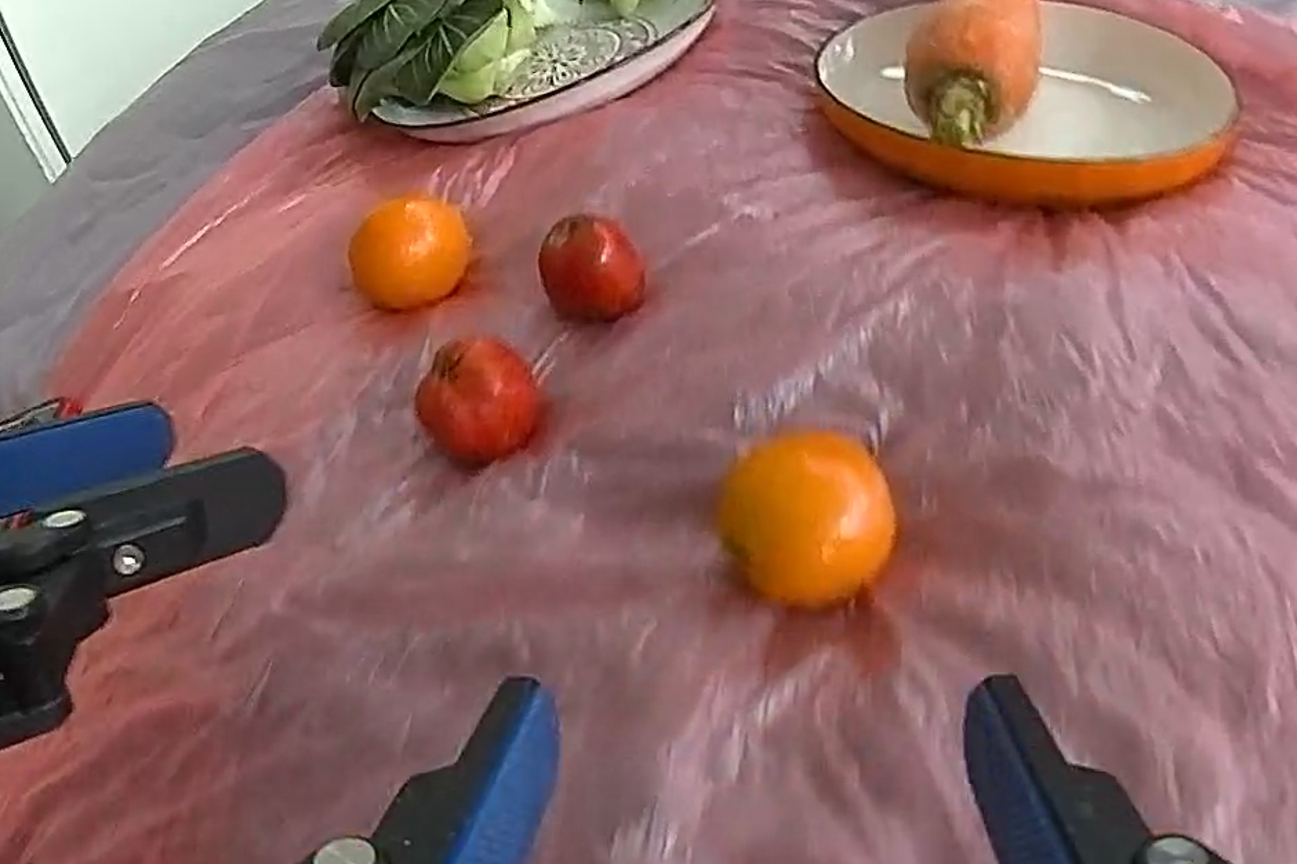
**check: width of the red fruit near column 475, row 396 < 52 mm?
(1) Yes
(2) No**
1

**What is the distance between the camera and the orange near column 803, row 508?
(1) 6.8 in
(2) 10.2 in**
1

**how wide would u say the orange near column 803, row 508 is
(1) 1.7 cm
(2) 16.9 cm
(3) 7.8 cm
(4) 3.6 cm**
4

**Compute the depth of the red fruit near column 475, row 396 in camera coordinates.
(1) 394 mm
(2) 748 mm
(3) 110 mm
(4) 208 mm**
4

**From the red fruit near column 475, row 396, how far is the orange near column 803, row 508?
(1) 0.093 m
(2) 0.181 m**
1

